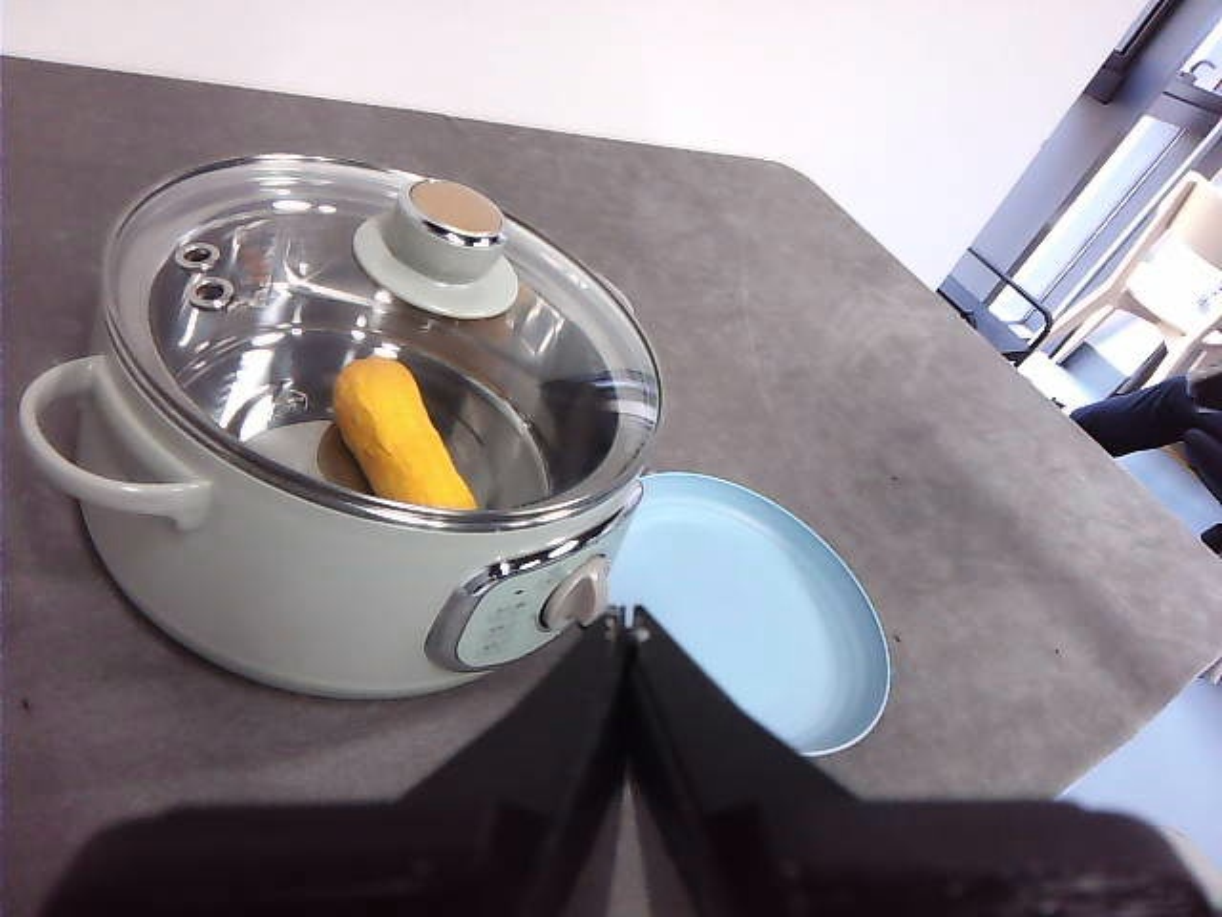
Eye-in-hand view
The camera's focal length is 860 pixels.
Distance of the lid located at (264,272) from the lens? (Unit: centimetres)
Approx. 38.1cm.
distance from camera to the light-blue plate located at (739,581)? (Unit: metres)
Approx. 0.547m.
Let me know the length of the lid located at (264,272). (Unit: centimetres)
Approx. 23.6cm.
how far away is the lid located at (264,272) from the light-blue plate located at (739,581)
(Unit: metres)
Approx. 0.325m.
